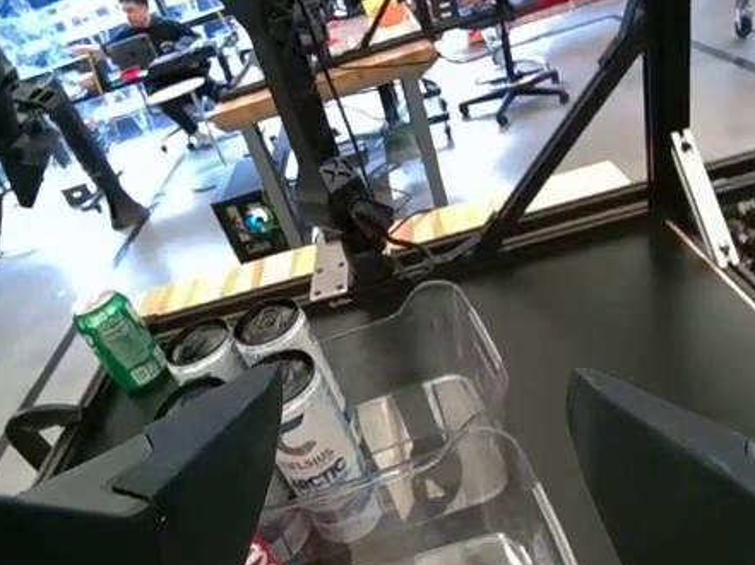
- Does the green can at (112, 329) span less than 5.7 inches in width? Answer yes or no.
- yes
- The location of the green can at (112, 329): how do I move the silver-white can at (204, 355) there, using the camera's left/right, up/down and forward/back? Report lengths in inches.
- 7.0 inches to the left, 0.3 inches up, 8.6 inches forward
